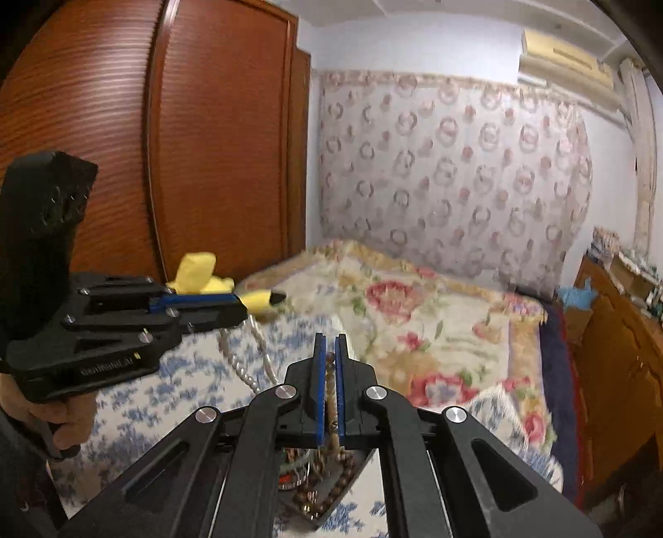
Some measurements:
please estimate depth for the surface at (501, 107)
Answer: 1.20 m
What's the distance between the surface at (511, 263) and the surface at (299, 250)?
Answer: 1.65 m
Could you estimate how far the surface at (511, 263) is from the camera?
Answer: 1.61 m
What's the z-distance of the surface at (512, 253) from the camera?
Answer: 1.58 m
